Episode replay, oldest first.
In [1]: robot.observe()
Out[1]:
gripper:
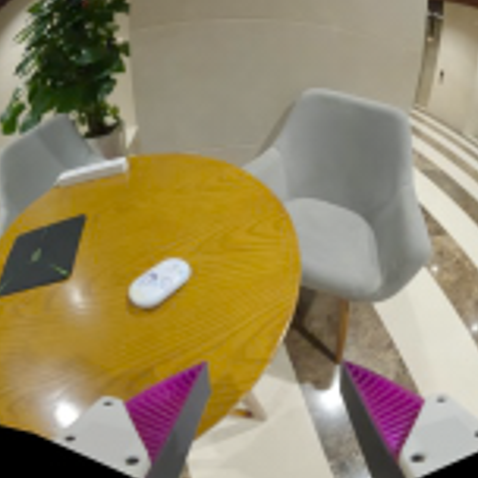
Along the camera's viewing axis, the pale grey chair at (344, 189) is 1102 millimetres out.
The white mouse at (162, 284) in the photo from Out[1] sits 389 millimetres from the camera.
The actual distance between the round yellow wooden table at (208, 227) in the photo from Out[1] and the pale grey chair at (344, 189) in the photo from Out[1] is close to 795 millimetres.
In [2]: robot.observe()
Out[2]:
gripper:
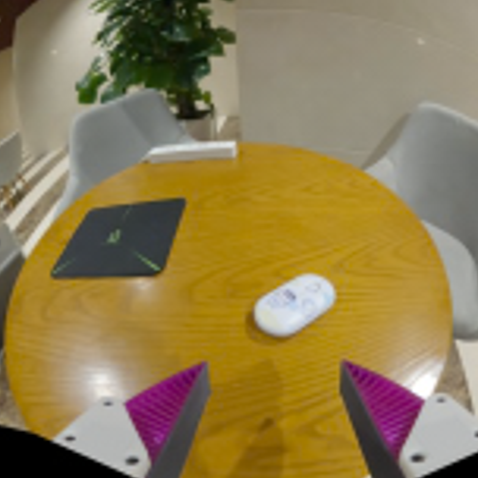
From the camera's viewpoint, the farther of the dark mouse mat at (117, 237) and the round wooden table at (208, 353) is the dark mouse mat.
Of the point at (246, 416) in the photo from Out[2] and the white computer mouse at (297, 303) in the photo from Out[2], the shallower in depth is the point at (246, 416) in the photo from Out[2].
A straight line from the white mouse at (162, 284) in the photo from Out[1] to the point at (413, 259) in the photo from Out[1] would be 675 millimetres long.
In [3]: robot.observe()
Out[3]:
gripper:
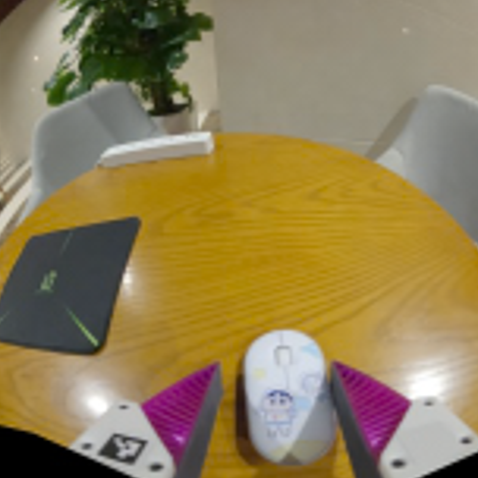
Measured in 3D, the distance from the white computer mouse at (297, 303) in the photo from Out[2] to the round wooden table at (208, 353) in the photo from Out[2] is 116 millimetres.
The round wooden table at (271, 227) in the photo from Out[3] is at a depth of 318 millimetres.
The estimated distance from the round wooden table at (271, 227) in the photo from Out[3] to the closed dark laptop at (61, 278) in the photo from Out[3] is 276 millimetres.
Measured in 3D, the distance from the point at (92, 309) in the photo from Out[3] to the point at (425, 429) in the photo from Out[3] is 294 millimetres.
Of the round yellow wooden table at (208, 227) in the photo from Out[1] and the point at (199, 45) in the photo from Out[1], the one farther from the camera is the point at (199, 45) in the photo from Out[1].
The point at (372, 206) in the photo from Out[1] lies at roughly 1025 millimetres from the camera.
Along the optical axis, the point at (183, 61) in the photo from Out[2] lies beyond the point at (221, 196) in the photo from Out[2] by 778 millimetres.
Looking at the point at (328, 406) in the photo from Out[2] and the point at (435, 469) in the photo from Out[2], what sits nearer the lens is the point at (435, 469) in the photo from Out[2].
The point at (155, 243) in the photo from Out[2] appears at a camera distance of 442 millimetres.
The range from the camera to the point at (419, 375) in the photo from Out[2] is 228 millimetres.
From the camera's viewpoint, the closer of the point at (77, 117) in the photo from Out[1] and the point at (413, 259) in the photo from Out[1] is the point at (413, 259) in the photo from Out[1].
